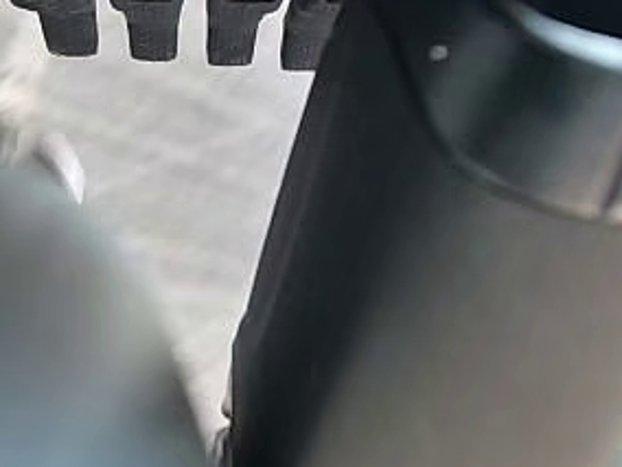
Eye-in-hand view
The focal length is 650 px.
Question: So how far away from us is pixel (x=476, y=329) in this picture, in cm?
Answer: Around 5.3 cm.

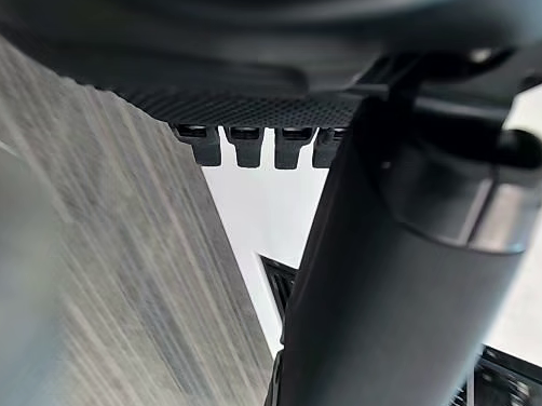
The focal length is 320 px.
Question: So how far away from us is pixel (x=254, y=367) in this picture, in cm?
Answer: Around 88.9 cm.

